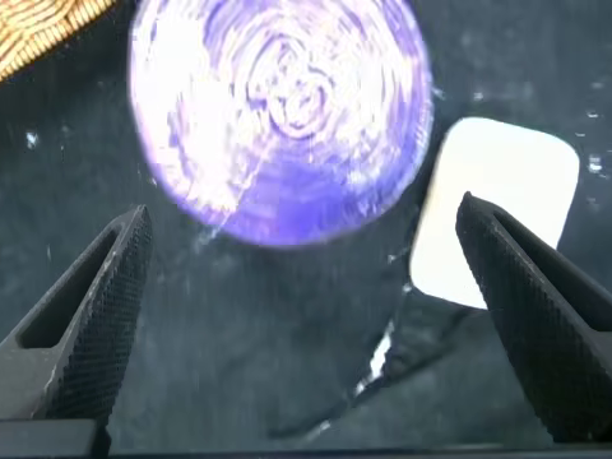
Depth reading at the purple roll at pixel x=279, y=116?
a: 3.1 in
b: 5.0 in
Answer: a
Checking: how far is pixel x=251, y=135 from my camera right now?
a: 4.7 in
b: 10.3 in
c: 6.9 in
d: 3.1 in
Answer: d
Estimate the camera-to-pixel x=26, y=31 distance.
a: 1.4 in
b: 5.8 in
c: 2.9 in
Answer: b
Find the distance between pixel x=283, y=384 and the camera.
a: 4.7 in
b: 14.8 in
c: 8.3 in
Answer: c
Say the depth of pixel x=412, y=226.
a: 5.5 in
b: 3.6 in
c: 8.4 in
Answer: c
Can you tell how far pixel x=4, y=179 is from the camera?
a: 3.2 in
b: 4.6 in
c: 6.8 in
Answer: c
